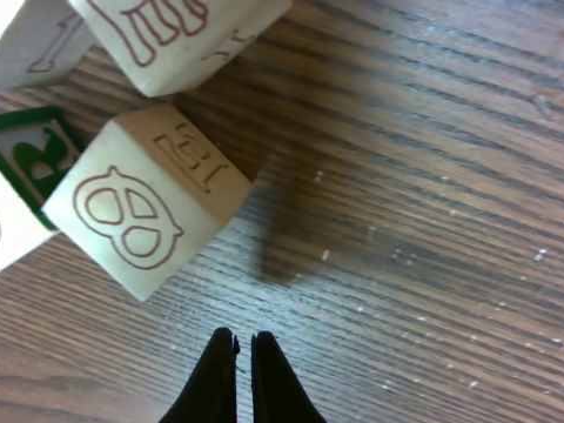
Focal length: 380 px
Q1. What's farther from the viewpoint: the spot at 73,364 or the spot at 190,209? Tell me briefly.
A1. Looks like the spot at 73,364.

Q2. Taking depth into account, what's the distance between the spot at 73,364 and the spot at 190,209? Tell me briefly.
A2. Just about 10.2 cm.

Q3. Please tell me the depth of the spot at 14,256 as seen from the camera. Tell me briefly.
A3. 8.3 cm from the camera.

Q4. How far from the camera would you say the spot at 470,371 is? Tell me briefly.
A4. Somewhere near 11.5 cm.

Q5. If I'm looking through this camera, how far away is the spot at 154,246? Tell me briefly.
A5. Around 7.7 cm.

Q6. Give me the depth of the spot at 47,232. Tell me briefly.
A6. That's 8.0 cm.

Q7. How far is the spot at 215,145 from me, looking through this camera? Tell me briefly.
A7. The spot at 215,145 sits about 9.9 cm away.

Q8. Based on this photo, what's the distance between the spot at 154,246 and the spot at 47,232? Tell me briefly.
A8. About 2.6 cm.

